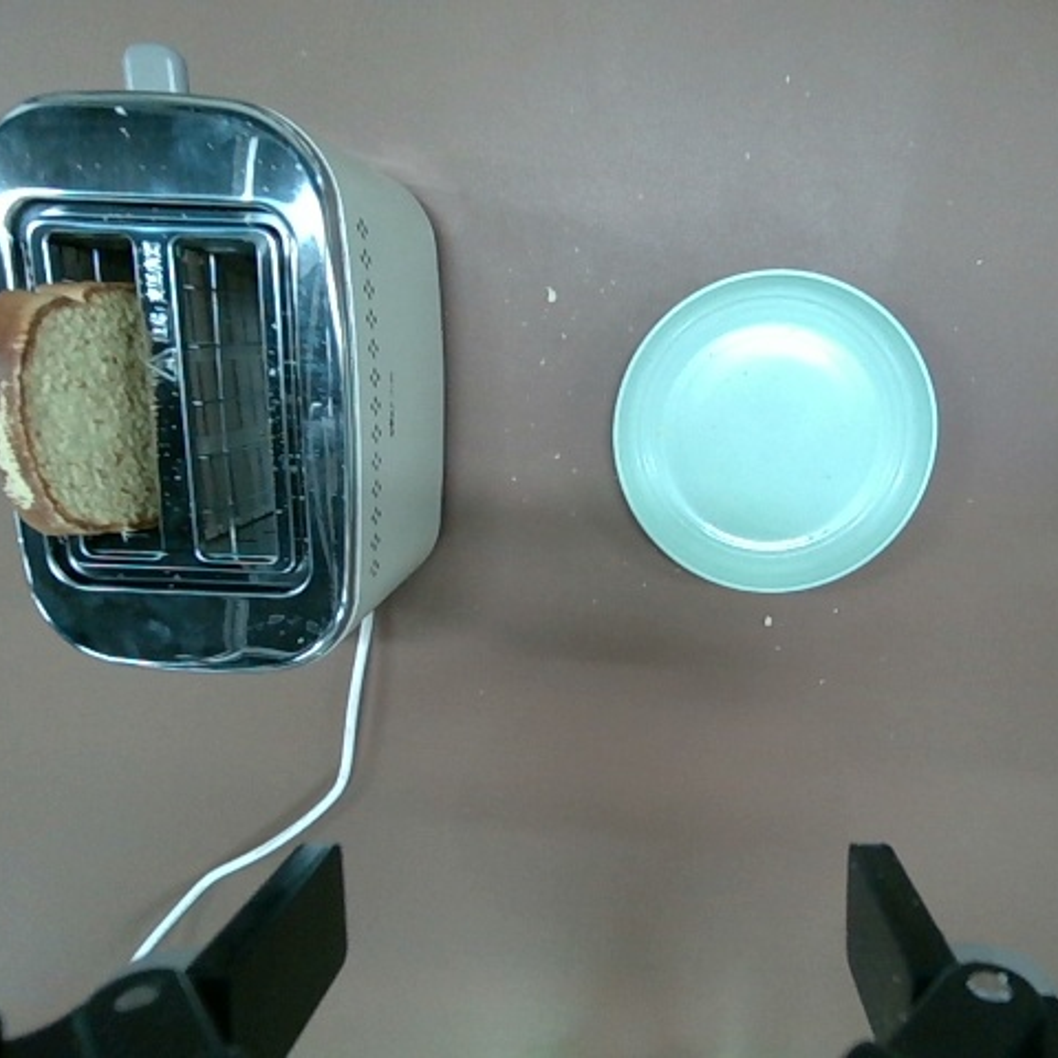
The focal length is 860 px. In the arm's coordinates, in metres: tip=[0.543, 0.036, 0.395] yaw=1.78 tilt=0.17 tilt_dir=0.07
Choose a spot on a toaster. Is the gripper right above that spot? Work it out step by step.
Toaster: pixel (276, 258)
Going straight down, the gripper lands at: (651, 478)
Offset right in the image ≈ -0.148 m
Offset up in the image ≈ 0.127 m
Image right, in the arm's axes = (cos(yaw), sin(yaw)) = (cos(1.78), sin(1.78)) = (-0.208, 0.978)
Image up, in the arm's axes = (-sin(yaw), cos(yaw)) = (-0.978, -0.208)
Move = offset right × image right + offset up × image up = -0.148 × (-0.208, 0.978) + 0.127 × (-0.978, -0.208) = (-0.093, -0.171) m
Goal = tip + move = (0.543, 0.036) + (-0.093, -0.171) = (0.450, -0.135) m
Length of the move = √((-0.093)² + (-0.171)²) = 0.195 m
Lined up (within 0.02 m)? 0.195 ≥ 0.02, so no
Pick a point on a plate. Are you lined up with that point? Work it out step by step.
Plate: pixel (774, 430)
Going straight down, the gripper lands at: (651, 478)
Offset right in the image ≈ 0.078 m
Offset up in the image ≈ 0.027 m
Image right, in the arm's axes = (cos(yaw), sin(yaw)) = (cos(1.78), sin(1.78)) = (-0.208, 0.978)
Image up, in the arm's axes = (-sin(yaw), cos(yaw)) = (-0.978, -0.208)
Move = offset right × image right + offset up × image up = 0.078 × (-0.208, 0.978) + 0.027 × (-0.978, -0.208) = (-0.043, 0.071) m
Goal = tip + move = (0.543, 0.036) + (-0.043, 0.071) = (0.500, 0.107) m
Length of the move = √((-0.043)² + 0.071²) = 0.083 m
Lined up (within 0.02 m)? 0.083 ≥ 0.02, so no
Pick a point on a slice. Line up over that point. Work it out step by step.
Slice: pixel (65, 347)
Going straight down, the gripper lands at: (651, 478)
Offset right in the image ≈ -0.228 m
Offset up in the image ≈ 0.095 m
Image right, in the arm's axes = (cos(yaw), sin(yaw)) = (cos(1.78), sin(1.78)) = (-0.208, 0.978)
Image up, in the arm's axes = (-sin(yaw), cos(yaw)) = (-0.978, -0.208)
Move = offset right × image right + offset up × image up = -0.228 × (-0.208, 0.978) + 0.095 × (-0.978, -0.208) = (-0.045, -0.243) m
Goal = tip + move = (0.543, 0.036) + (-0.045, -0.243) = (0.498, -0.207) m
Length of the move = √((-0.045)² + (-0.243)²) = 0.247 m
Already lined up (within 0.02 m)? 0.247 ≥ 0.02, so no
